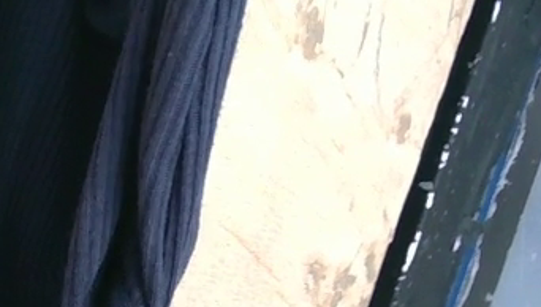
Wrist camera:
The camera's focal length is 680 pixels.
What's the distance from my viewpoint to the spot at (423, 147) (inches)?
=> The depth of the spot at (423, 147) is 12.6 in.
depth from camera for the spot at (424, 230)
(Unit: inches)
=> The distance between the lens and the spot at (424, 230) is 12.6 in.
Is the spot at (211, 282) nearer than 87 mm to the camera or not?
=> Nope
